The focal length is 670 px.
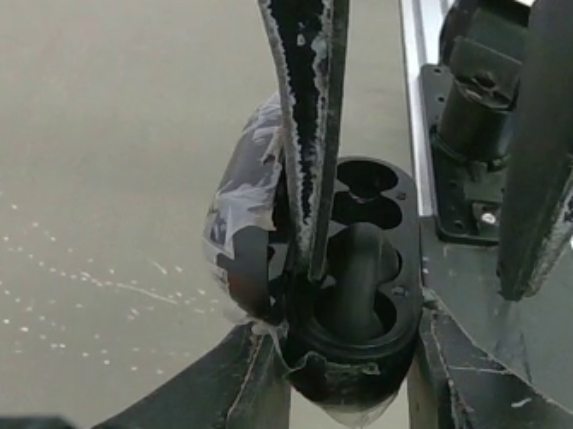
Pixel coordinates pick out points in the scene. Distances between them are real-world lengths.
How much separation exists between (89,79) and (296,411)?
31.4 cm

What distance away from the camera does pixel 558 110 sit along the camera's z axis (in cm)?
10.1

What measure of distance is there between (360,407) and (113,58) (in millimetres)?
495

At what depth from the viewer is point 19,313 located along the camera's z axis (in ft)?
1.297

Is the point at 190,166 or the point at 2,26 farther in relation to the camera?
the point at 2,26

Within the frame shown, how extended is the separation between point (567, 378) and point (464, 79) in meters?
0.207

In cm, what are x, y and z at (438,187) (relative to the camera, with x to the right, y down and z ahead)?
(11.2, -2.0, 48.6)

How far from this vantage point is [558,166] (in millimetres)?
98

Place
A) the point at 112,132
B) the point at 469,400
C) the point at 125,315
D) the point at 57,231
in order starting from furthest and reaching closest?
the point at 112,132
the point at 57,231
the point at 125,315
the point at 469,400

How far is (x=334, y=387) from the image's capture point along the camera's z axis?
111 mm

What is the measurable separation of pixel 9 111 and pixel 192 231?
0.173 meters

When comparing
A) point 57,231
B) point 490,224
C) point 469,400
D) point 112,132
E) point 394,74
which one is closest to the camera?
point 469,400

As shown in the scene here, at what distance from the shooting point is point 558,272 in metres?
0.451

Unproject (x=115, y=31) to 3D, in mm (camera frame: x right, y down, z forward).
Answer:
(-144, -155, 582)

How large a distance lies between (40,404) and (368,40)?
1.387 ft

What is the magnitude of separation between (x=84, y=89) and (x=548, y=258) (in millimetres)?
476

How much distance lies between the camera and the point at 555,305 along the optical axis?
1.418ft

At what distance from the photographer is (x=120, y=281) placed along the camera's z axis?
0.417 m

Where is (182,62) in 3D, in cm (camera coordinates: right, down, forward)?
(-8.5, -12.6, 56.4)

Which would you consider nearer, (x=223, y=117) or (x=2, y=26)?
(x=223, y=117)

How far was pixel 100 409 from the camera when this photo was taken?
36.2cm

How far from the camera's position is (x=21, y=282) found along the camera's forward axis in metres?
0.409

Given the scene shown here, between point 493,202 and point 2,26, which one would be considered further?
point 2,26
